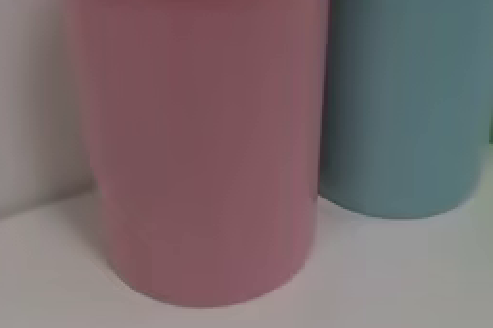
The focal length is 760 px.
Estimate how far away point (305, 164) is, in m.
0.478
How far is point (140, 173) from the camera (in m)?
0.439
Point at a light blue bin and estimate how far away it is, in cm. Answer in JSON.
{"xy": [421, 37], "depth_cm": 48.8}
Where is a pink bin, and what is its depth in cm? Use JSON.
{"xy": [196, 98], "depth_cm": 40.6}
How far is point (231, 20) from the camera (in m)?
0.384
